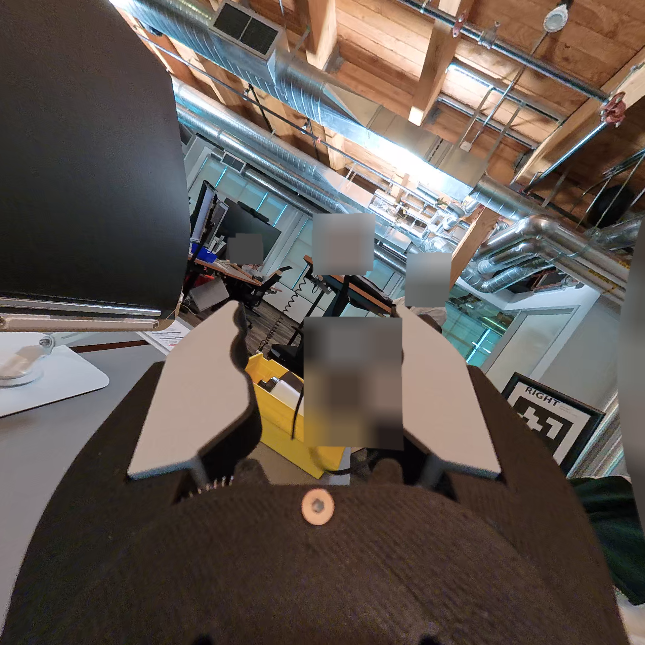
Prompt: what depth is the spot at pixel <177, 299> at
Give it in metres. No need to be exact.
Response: 0.5 m

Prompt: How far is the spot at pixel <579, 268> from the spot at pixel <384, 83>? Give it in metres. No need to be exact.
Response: 2.8 m

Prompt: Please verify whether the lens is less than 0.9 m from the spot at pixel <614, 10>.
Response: nope

